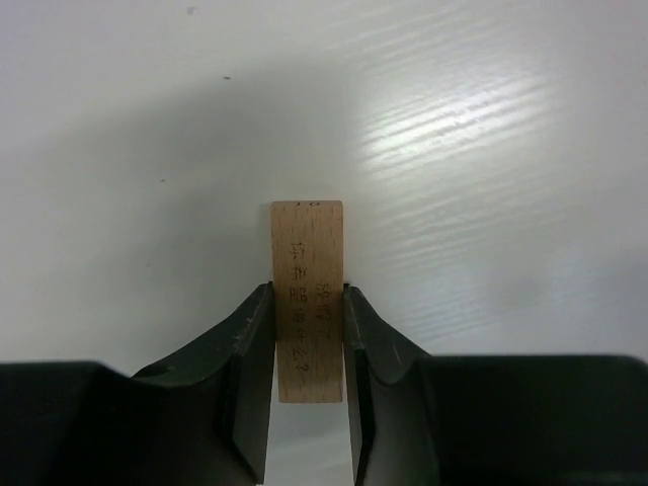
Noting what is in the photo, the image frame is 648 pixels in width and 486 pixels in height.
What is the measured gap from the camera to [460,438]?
0.030 metres

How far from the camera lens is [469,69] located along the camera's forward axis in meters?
0.132

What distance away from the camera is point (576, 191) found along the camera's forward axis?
0.466ft

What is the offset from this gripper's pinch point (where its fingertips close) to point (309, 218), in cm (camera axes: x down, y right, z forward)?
(-2.7, 0.1, -1.5)

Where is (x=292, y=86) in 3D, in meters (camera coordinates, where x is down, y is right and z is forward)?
(-0.053, -0.012, 0.133)

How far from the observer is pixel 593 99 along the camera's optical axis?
134mm

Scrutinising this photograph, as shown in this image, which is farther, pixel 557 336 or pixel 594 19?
pixel 557 336

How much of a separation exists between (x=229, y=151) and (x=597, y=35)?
12.9cm

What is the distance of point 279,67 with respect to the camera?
0.131m

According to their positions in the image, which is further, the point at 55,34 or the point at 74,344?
the point at 74,344

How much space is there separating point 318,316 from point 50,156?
11.0 cm

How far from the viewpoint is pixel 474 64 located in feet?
0.431

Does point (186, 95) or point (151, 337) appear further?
point (151, 337)

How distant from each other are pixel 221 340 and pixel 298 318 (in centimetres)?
5.3

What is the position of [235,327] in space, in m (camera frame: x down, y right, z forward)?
(0.021, -0.023, 0.098)

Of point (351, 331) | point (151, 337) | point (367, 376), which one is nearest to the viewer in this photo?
point (367, 376)

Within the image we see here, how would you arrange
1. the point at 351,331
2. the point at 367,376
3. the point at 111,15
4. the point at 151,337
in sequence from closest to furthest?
1. the point at 367,376
2. the point at 351,331
3. the point at 111,15
4. the point at 151,337

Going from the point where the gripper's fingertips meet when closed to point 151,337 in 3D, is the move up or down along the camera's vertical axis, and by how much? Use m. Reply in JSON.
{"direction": "down", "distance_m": 0.018}

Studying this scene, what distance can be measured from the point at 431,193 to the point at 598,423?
0.117m

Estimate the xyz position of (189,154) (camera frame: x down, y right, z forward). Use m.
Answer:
(-0.031, -0.048, 0.138)

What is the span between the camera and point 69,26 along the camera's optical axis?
12.8 centimetres

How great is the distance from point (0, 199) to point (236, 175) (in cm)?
8.6

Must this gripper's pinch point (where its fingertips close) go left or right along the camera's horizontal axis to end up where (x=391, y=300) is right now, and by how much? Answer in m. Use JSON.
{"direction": "right", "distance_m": 0.031}

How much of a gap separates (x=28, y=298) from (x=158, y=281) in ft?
0.168

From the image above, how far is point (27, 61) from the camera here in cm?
13.0

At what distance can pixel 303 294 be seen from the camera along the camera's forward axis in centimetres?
13.9

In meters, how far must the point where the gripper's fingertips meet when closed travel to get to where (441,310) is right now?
0.051
